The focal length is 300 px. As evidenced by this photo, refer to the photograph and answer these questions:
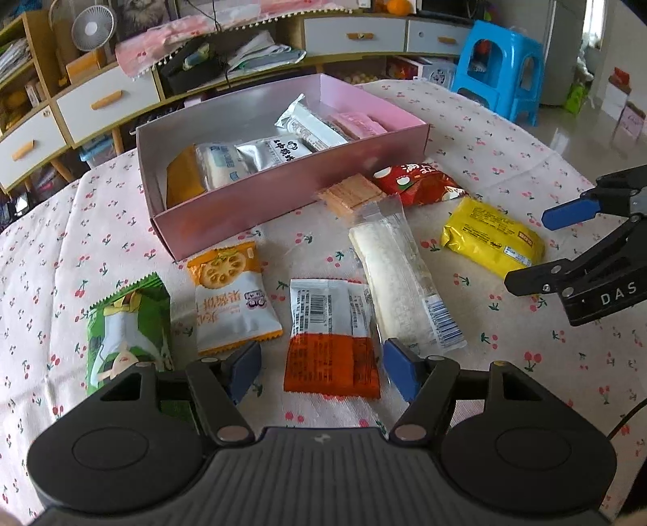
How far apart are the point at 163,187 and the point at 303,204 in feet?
0.482

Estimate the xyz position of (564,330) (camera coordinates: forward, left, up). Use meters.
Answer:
(0.160, -0.175, -0.040)

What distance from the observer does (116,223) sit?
239 millimetres

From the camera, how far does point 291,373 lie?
0.475ft

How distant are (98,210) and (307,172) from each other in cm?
23.5

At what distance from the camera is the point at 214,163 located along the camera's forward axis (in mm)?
235

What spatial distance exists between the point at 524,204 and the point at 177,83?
1043 mm

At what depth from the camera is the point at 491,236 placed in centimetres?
18.9

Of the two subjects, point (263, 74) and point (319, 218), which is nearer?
point (319, 218)

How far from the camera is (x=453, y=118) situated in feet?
1.126

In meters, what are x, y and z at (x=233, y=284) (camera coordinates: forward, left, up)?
(0.174, 0.052, -0.005)

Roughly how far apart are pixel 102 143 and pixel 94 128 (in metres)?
0.096

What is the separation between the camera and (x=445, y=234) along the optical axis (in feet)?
0.659

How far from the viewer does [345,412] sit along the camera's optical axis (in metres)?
0.140

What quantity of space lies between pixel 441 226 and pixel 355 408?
0.154 meters

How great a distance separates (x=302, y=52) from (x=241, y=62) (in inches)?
8.86

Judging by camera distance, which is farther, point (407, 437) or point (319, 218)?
point (319, 218)

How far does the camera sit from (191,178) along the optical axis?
0.234 m

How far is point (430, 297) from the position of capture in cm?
16.3

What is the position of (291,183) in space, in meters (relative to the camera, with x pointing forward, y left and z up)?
(0.213, 0.021, 0.067)

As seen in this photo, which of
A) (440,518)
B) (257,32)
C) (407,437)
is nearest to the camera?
(440,518)

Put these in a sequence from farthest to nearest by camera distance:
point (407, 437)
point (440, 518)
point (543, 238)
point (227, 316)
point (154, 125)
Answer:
point (154, 125)
point (543, 238)
point (227, 316)
point (407, 437)
point (440, 518)
